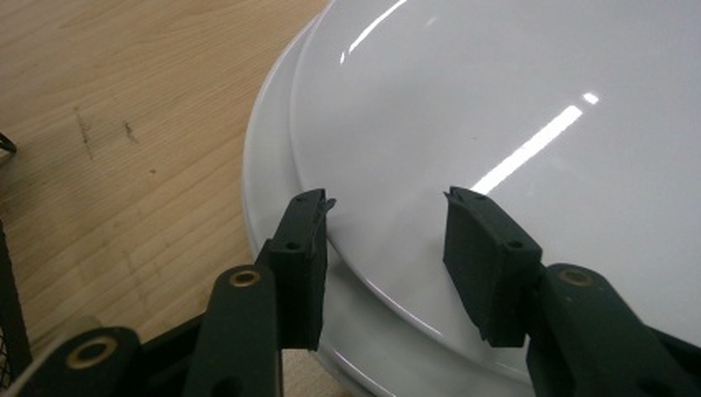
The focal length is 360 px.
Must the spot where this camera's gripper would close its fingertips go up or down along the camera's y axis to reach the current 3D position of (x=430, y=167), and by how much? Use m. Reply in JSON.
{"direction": "up", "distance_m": 0.018}

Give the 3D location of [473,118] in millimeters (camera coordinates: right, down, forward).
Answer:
(46, -30, 136)

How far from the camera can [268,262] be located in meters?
0.072

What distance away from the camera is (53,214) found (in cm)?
16.0

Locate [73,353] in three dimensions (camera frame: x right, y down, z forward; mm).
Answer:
(-41, 23, 52)

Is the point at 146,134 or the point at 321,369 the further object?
the point at 146,134

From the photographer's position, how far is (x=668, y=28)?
136 mm

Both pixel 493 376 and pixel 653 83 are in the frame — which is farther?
pixel 653 83

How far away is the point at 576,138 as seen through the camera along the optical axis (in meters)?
0.125

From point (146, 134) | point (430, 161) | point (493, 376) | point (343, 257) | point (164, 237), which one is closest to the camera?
point (493, 376)

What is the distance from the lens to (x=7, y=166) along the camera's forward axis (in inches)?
7.00

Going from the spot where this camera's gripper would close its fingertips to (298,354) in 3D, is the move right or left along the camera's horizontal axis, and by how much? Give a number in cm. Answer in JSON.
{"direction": "left", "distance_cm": 2.7}

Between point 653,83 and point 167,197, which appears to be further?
point 167,197

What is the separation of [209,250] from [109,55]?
15.0 centimetres

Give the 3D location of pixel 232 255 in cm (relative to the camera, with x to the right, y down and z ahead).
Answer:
(-4.7, 2.2, 14.0)

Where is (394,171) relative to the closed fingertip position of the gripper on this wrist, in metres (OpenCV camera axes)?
(0.005, -0.017, 0.009)

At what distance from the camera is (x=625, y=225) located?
101 mm

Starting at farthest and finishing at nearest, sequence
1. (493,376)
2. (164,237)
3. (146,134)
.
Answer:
(146,134) > (164,237) > (493,376)

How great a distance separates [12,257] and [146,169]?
0.064 m

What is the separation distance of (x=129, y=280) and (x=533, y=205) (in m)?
0.150

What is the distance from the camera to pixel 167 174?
16.3 cm

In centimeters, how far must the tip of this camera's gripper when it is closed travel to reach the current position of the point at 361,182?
1.5

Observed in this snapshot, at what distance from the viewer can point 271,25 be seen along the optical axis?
20.2 centimetres

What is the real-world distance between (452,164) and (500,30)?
3.09 inches

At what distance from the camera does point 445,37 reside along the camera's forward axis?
15.9 centimetres

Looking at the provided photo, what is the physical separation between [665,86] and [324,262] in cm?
13.7

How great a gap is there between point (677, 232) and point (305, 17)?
19.2 cm
